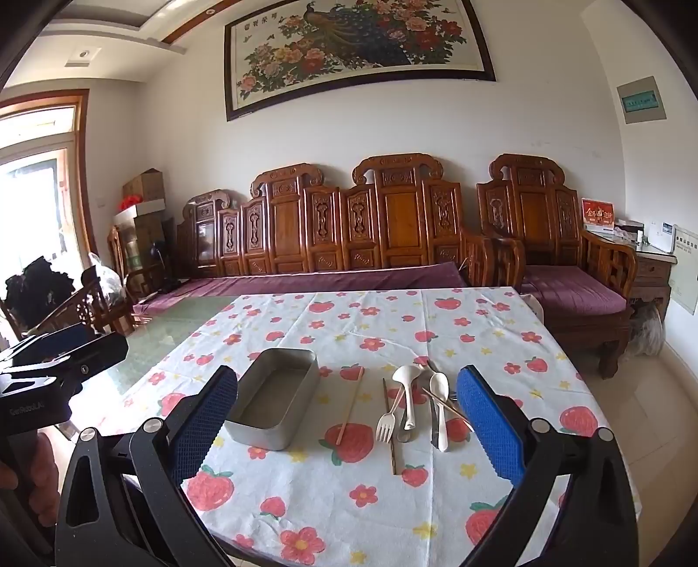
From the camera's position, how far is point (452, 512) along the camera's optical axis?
222mm

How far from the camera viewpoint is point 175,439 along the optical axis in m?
0.06

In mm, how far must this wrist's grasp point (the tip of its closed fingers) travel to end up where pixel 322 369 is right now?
428

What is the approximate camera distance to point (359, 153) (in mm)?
1436

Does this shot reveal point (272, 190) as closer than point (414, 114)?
No

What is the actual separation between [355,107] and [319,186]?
21.82 inches

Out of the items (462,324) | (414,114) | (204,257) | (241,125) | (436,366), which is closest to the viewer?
(436,366)

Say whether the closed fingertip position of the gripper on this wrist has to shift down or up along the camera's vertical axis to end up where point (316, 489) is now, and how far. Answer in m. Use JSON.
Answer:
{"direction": "down", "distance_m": 0.219}

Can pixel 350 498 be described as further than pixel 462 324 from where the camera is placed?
No

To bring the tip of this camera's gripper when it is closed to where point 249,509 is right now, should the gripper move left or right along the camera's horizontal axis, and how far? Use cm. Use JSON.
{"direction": "left", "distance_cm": 12.9}

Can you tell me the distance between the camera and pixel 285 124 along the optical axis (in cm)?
145.4

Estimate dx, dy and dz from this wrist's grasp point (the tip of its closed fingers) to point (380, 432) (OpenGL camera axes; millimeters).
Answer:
(48, -167, -229)

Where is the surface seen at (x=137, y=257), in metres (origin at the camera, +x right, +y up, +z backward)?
(-1.616, 0.284, -1.594)

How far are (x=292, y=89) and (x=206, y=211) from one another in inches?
42.67

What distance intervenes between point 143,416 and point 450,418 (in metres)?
0.59

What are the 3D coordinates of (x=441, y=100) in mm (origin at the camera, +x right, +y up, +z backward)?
(546, 1127, -1198)

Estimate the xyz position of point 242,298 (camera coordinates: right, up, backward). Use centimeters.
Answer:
(-40.8, -1.6, -99.4)

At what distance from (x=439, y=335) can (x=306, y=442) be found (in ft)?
1.26

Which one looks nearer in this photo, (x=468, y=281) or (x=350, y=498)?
(x=350, y=498)

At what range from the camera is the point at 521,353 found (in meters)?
0.47

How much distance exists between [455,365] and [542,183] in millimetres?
1396

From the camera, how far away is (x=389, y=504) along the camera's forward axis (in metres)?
0.25

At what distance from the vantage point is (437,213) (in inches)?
54.34

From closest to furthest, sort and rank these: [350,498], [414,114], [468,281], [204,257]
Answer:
[350,498] → [468,281] → [414,114] → [204,257]

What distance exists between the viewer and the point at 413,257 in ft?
4.77

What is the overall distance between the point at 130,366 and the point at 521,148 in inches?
82.00

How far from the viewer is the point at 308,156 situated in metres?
1.51
